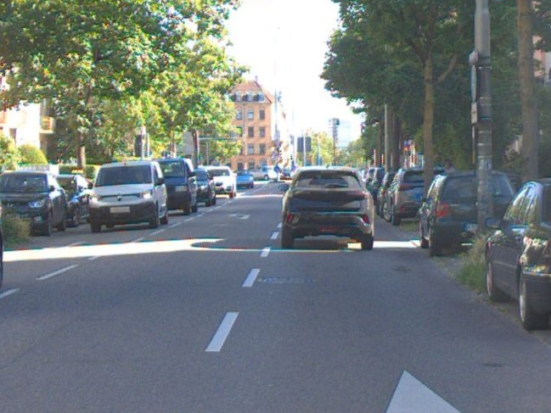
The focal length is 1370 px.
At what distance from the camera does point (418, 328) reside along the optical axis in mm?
13043

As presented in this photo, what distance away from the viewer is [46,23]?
104ft

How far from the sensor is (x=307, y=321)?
13.7 m

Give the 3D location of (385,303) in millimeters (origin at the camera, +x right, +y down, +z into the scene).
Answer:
(1229, 1038, 15376)

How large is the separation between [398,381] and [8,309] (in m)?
6.38

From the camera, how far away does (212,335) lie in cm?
1247

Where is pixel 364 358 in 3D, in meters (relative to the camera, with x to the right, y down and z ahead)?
(0.72, 1.16, 11.06)

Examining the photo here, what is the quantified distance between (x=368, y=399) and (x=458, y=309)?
5.74 meters

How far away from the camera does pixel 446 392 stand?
373 inches

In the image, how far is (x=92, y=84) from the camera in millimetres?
41971

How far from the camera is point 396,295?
16348 mm

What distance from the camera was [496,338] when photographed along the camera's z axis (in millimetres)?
12312

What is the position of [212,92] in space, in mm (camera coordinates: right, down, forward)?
(-3588, -6301, 79200)

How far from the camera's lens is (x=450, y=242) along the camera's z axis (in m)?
24.2

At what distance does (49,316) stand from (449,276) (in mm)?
6806
